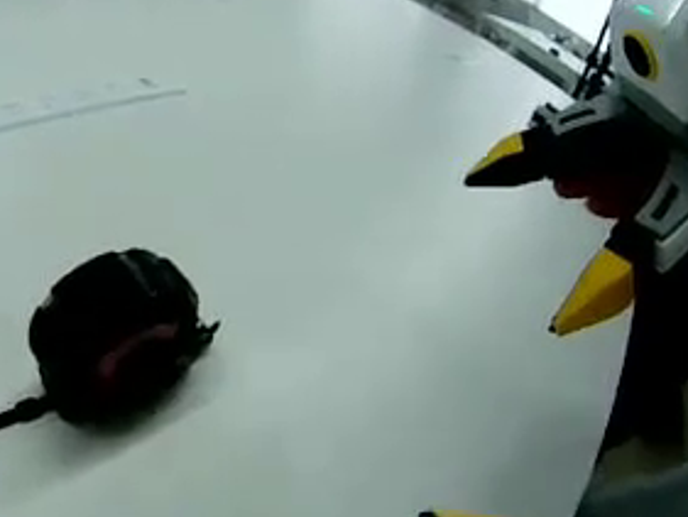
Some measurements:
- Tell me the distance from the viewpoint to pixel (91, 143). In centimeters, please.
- 41.8 centimeters
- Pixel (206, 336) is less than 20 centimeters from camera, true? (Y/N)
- N
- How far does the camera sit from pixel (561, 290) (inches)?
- 22.3 inches
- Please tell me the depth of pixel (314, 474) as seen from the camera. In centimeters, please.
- 28.0 centimeters
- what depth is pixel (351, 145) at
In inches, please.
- 23.6 inches
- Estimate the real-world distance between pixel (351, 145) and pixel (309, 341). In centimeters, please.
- 31.2 centimeters
